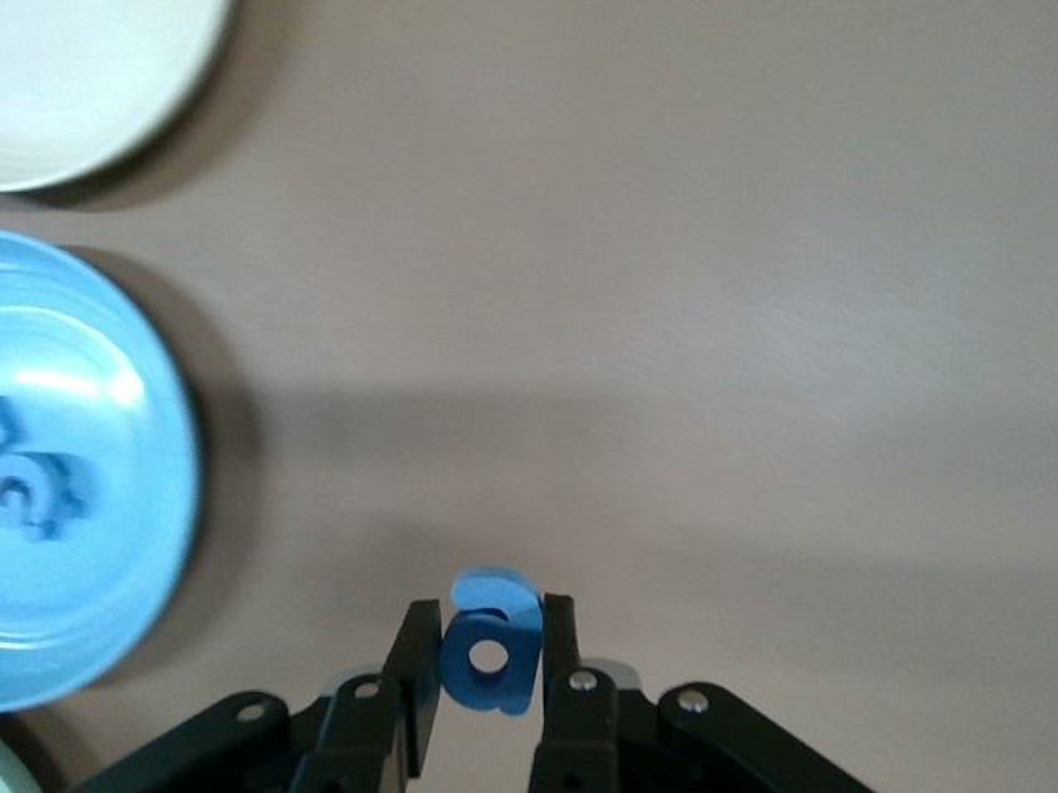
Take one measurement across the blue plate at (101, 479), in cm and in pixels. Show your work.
True size ≈ 17.2 cm
Edge pixels: (100, 275), (100, 674)
Apparent size = 674 − 275 = 399 px
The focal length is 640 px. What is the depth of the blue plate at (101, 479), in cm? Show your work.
Distance from the camera = focal length × true size / apparent size = 640 × 17.2 / 399 = 27.6 cm
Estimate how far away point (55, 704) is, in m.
0.30
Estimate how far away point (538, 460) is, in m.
0.27
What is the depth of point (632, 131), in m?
0.26
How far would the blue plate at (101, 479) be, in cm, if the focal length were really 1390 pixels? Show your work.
Distance from the camera = focal length × true size / apparent size = 1390 × 17.2 / 399 = 59.9 cm
